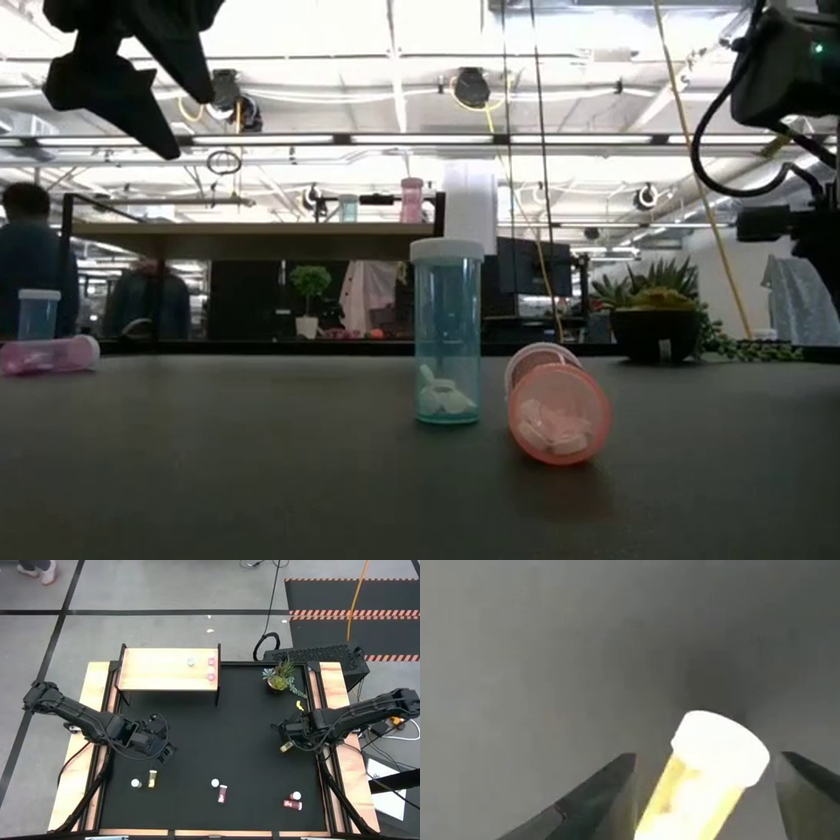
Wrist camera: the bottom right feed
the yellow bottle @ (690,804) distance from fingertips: 0.5 in
